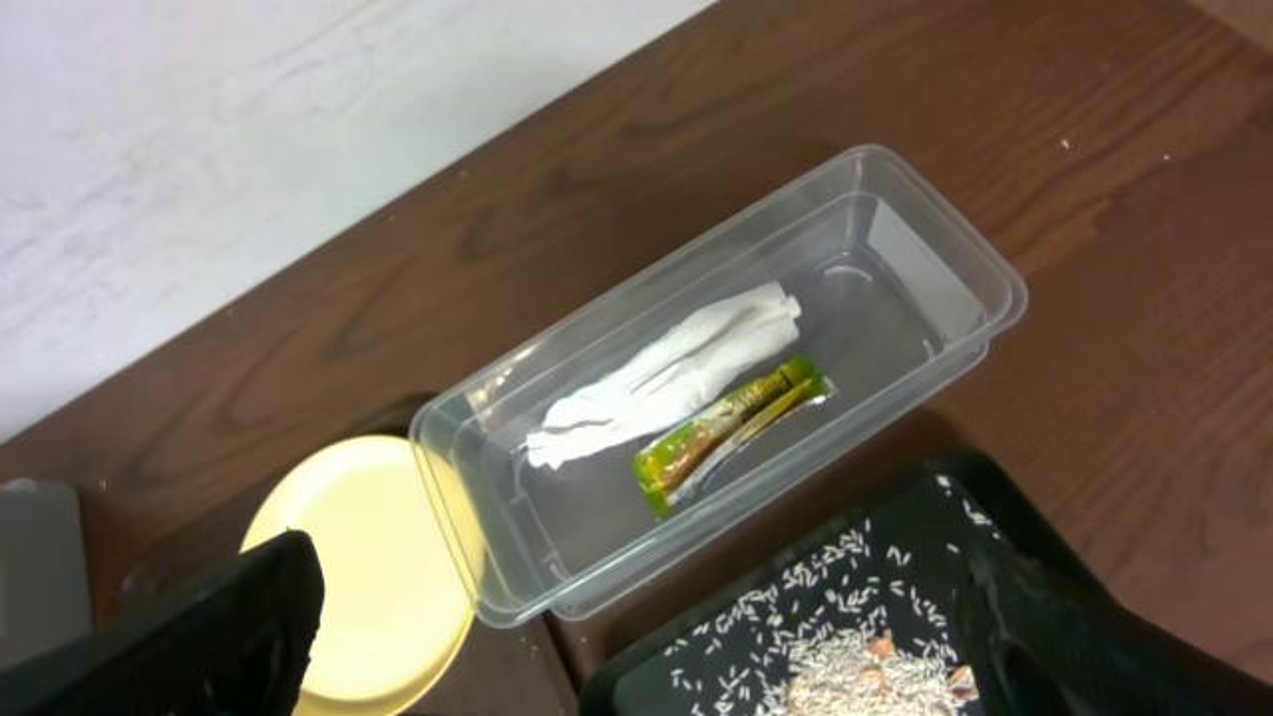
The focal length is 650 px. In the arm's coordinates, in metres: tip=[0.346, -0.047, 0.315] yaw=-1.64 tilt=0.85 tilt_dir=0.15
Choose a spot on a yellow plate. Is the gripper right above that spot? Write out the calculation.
Yellow plate: at (351, 498)
Spot straight below the gripper: (760, 616)
Gap right in the image ≈ -0.289 m
Gap up in the image ≈ 0.076 m
Image right, in the arm's axes = (cos(yaw), sin(yaw)) = (cos(-1.64), sin(-1.64)) = (-0.069, -0.998)
Image up, in the arm's axes = (-sin(yaw), cos(yaw)) = (0.998, -0.069)
Move = gap right × image right + gap up × image up = -0.289 × (-0.069, -0.998) + 0.076 × (0.998, -0.069) = (0.096, 0.283) m
Goal = tip + move = (0.346, -0.047) + (0.096, 0.283) = (0.442, 0.236) m
Length of the move = √(0.096² + 0.283²) = 0.299 m
Lined up (within 0.02 m)? 0.299 ≥ 0.02, so no
